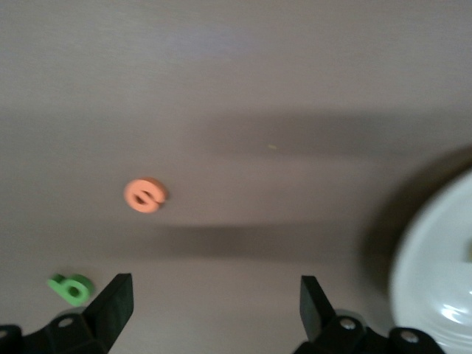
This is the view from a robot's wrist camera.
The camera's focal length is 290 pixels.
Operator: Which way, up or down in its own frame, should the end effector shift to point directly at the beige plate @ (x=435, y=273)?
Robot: down
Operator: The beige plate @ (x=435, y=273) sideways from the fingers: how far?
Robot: 6.6 inches to the right
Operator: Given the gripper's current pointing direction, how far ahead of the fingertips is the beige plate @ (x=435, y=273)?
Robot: about 2.2 inches
